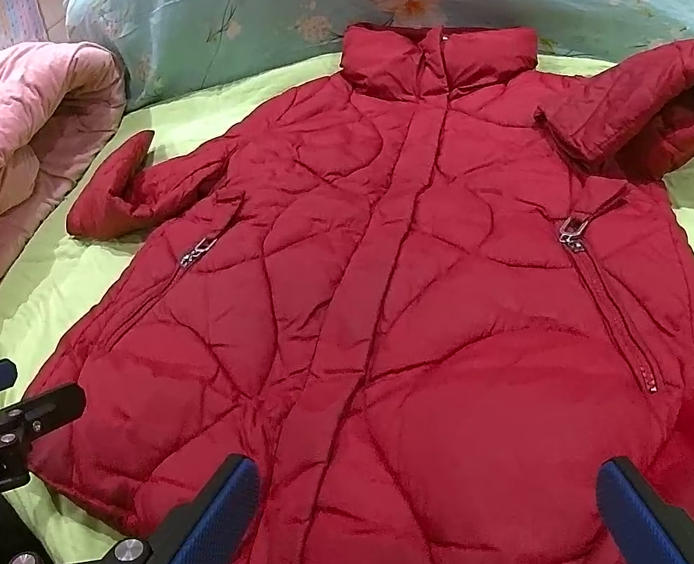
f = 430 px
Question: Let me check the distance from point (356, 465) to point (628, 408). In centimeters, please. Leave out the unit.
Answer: 13.1

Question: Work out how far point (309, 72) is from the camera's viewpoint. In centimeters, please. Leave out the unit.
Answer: 60.1

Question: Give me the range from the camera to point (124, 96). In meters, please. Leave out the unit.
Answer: 0.730

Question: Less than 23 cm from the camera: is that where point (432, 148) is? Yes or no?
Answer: no

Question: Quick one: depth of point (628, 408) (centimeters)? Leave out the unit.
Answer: 15.9

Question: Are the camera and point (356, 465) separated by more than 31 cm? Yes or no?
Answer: no

